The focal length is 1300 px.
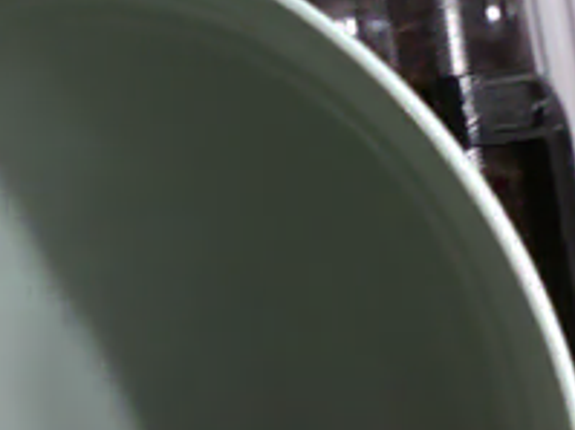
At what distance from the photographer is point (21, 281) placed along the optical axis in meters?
0.247

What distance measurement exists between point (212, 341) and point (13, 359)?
0.040 metres

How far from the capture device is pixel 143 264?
0.787 feet

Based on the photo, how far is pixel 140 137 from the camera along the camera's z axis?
0.755 feet

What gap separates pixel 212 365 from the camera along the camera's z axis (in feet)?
0.787

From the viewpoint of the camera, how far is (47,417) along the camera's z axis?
0.250 metres

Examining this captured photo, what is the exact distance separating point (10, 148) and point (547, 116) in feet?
1.706

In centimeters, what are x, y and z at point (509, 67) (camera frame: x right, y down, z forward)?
(12.4, -8.2, 72.3)

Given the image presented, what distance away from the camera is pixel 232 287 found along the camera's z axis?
0.234m

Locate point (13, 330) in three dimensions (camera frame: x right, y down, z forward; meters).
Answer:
(-0.051, 0.022, 0.249)

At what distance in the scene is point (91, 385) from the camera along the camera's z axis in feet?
0.816

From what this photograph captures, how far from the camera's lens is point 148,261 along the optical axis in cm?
24.0

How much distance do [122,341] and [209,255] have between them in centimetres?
2.6

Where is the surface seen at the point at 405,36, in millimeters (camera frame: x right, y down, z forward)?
(59, -90, 649)

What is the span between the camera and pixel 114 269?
24.2 centimetres
